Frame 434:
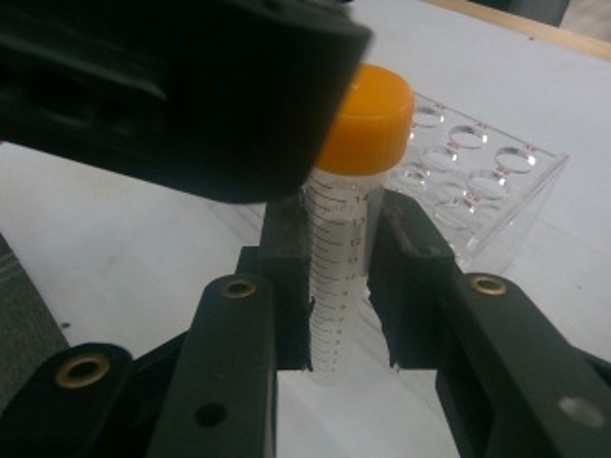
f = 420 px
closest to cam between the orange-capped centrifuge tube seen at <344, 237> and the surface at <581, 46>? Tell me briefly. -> the orange-capped centrifuge tube seen at <344, 237>
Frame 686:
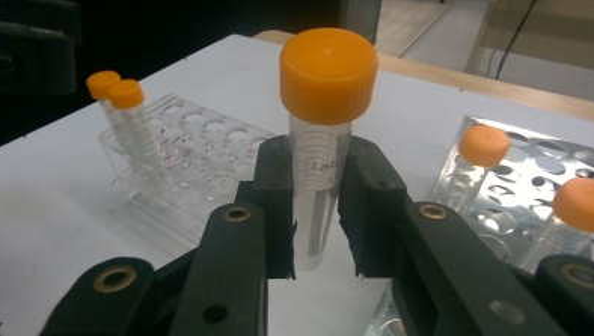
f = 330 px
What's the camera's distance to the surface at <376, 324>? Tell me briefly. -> Approximately 14.7 cm.
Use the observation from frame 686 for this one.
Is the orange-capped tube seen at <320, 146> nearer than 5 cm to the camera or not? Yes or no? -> No
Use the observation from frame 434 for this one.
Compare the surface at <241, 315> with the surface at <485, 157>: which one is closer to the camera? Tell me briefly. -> The nearer one is the surface at <241, 315>.
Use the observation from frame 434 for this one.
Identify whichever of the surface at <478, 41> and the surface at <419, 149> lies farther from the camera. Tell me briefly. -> It's the surface at <478, 41>.
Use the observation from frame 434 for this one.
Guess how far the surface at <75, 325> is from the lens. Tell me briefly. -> It's about 20.9 cm away.
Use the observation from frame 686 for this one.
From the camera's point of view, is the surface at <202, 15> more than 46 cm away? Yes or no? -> Yes
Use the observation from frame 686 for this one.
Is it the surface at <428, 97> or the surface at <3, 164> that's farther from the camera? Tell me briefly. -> The surface at <428, 97> sits farther back.
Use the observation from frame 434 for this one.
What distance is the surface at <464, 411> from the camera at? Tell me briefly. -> 7.0 cm or so.
